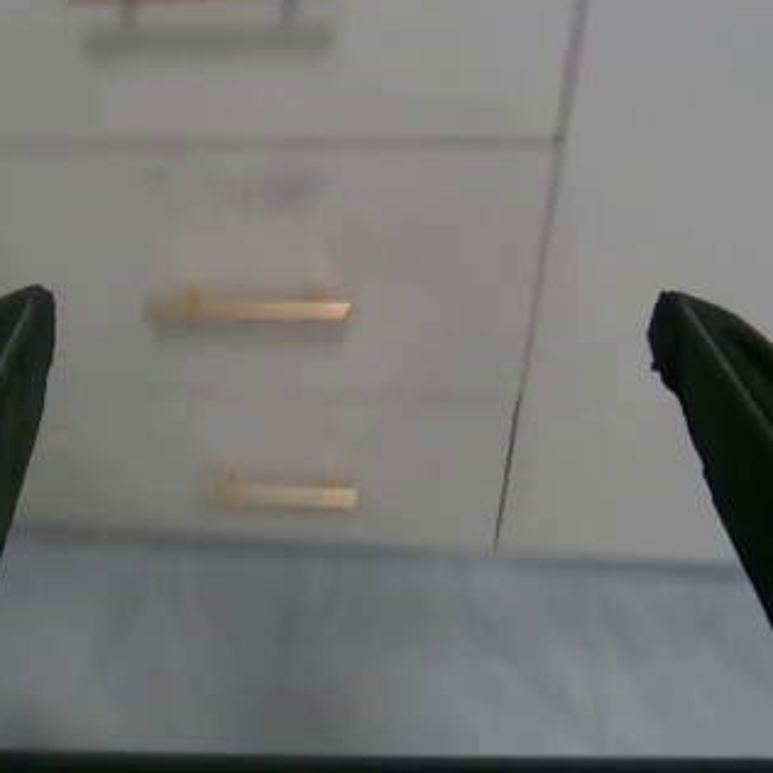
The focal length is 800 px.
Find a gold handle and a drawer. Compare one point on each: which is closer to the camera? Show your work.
Gold handle: pixel (333, 495), depth ~ 74.7 cm
Drawer: pixel (419, 52), depth ~ 46.0 cm
Comparison: 46.0 < 74.7
Answer: drawer
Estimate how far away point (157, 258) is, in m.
0.58
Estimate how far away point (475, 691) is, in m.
0.72
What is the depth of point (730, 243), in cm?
52.7
